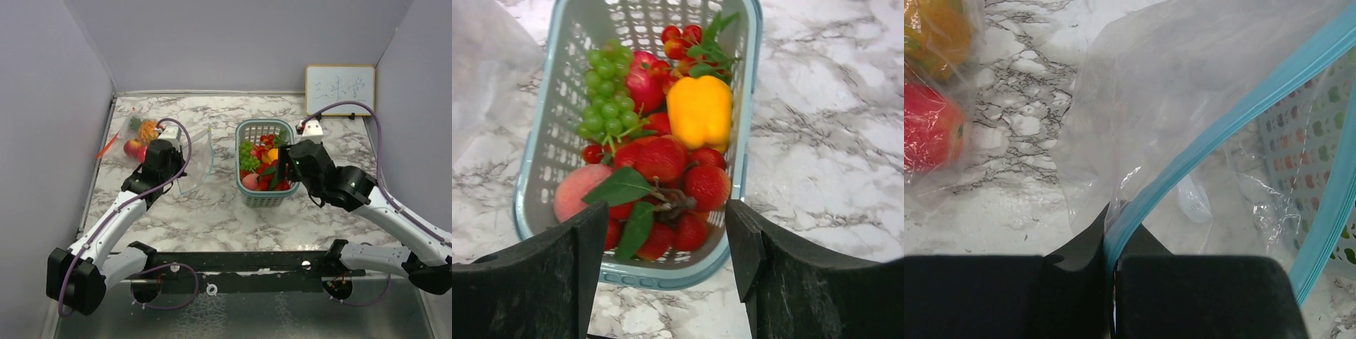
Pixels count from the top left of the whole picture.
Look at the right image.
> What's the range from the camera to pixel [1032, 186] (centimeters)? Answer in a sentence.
Pixel [1032, 186] sits 28.8 centimeters from the camera.
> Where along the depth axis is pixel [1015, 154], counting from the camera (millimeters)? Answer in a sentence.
In camera coordinates, pixel [1015, 154] has a depth of 289 millimeters.
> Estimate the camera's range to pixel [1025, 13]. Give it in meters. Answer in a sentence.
Pixel [1025, 13] is at a depth of 0.310 meters.
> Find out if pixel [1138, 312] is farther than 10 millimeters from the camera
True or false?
True.
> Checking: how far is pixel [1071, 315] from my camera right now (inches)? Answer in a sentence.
From the viewpoint of this photo, pixel [1071, 315] is 1.9 inches away.
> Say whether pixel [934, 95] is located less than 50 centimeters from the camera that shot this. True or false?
True.
